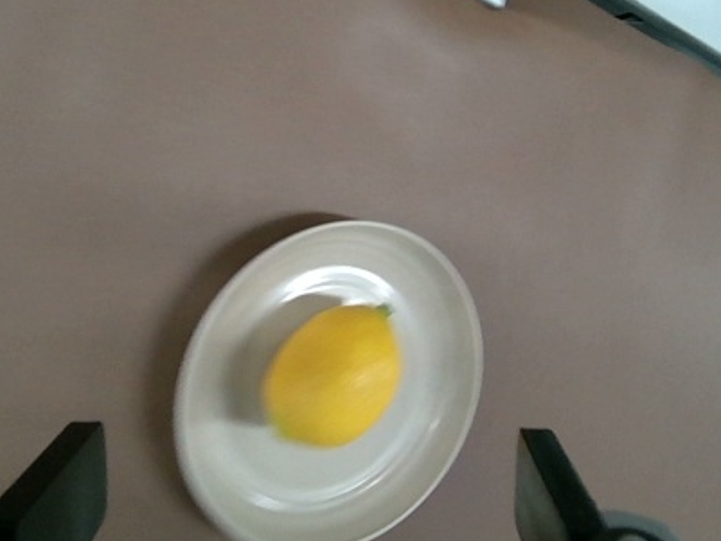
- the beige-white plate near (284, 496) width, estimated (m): 0.196
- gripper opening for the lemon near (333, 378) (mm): 71
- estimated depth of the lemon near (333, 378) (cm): 35.0
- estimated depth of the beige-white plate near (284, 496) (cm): 40.3
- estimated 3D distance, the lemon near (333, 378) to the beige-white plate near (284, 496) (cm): 10.3
